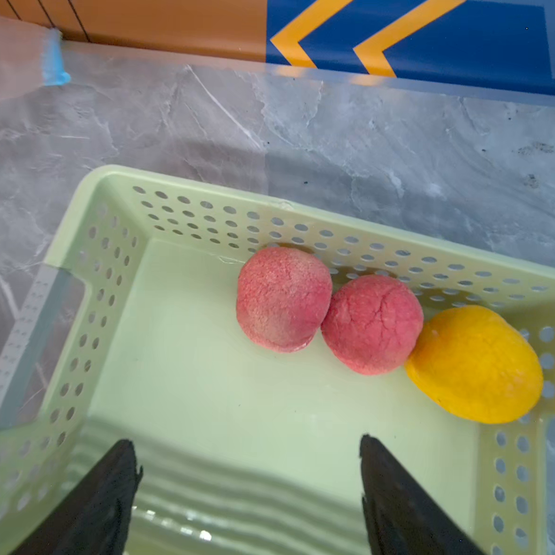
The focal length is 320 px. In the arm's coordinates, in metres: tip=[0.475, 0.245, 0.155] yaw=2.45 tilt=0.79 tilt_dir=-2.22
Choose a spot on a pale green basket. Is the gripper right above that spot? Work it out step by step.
Pale green basket: pixel (69, 273)
Spot straight below the gripper: (257, 419)
Offset right in the image ≈ -0.107 m
Offset up in the image ≈ 0.076 m
Image right, in the arm's axes = (cos(yaw), sin(yaw)) = (cos(2.45), sin(2.45)) = (-0.770, 0.638)
Image up, in the arm's axes = (-sin(yaw), cos(yaw)) = (-0.638, -0.770)
Move = offset right × image right + offset up × image up = -0.107 × (-0.770, 0.638) + 0.076 × (-0.638, -0.770) = (0.034, -0.127) m
Goal = tip + move = (0.475, 0.245) + (0.034, -0.127) = (0.509, 0.118) m
Length of the move = √(0.034² + (-0.127)²) = 0.131 m
Lined up (within 0.02 m)? 0.131 ≥ 0.02, so no
